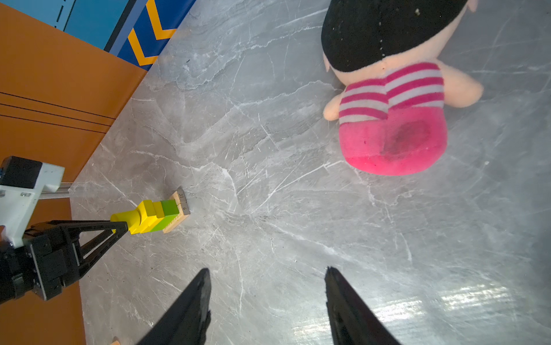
Input: If you stretched a string from the spot at pixel (x=433, y=317) straight to the spot at pixel (x=465, y=110), how long would it be?
Output: 7.4 in
Input: camera to the spot at pixel (x=299, y=123) longer than camera to the spot at pixel (x=355, y=129)? Return a boolean.
Output: True
Input: From the camera, how far is the spot at pixel (x=108, y=247)?
Output: 10.7 in
Input: From this vantage point, how far off is the spot at pixel (x=433, y=317)?
Output: 7.8 in
Input: Tell me: the spot at pixel (x=372, y=210) or the spot at pixel (x=185, y=324), which is nearer the camera?
Output: The spot at pixel (x=185, y=324)
Input: What distance is the spot at pixel (x=465, y=110) from the camera at?
Output: 7.4 in
Input: Measure the straight-line distance from the spot at pixel (x=355, y=129) to the spot at pixel (x=299, y=123).
Output: 4.1 in
